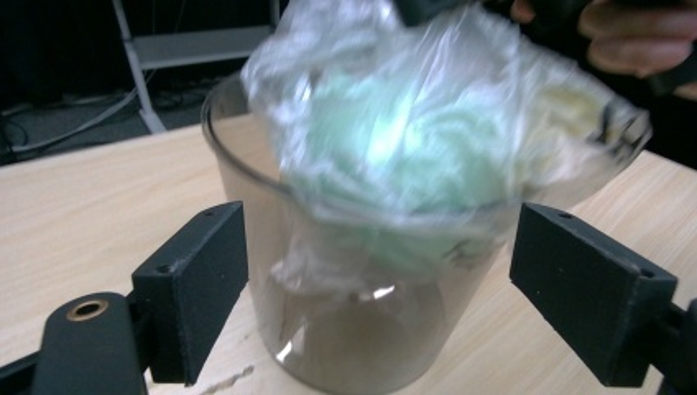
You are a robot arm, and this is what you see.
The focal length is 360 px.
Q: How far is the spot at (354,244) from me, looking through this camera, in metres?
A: 0.137 m
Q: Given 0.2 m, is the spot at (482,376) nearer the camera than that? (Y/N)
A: N
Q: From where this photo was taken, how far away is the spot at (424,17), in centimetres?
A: 17.8 cm
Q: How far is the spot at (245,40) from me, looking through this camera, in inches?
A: 74.2 in
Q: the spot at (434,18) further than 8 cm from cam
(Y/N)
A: Y
